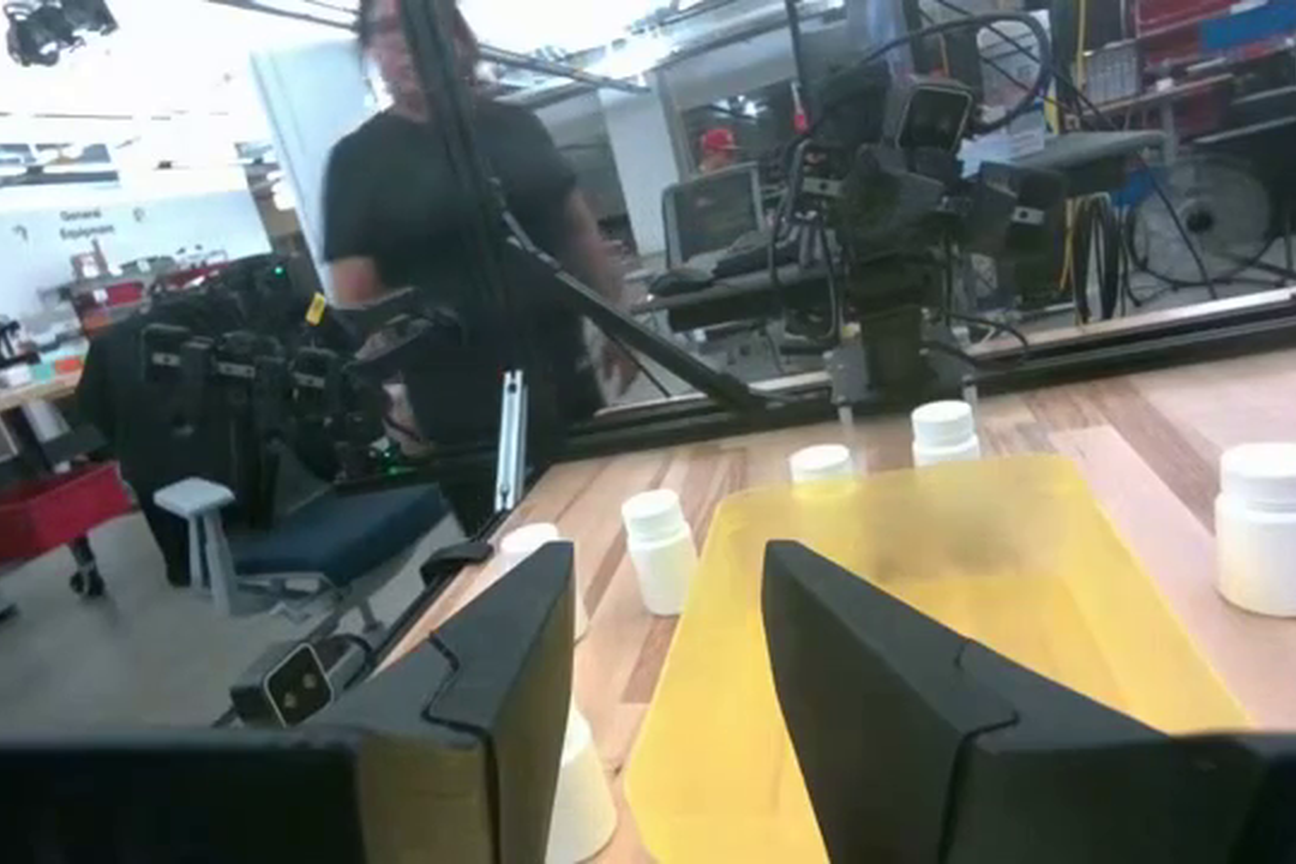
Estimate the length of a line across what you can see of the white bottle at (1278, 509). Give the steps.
True span ~ 7.6 cm
Edge pixels: (1278, 445), (1278, 615)
Span in the image = 615 - 445 = 170 px
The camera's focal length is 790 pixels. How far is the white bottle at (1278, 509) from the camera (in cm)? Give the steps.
Distance from the camera = focal length * true span / span in the image = 790 * 7.6 / 170 = 35.3 cm
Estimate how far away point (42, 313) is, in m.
3.680
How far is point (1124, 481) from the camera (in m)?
0.493
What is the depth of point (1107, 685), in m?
0.335
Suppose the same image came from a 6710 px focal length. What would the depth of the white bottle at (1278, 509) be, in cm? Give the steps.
Distance from the camera = focal length * true span / span in the image = 6710 * 7.6 / 170 = 300.0 cm
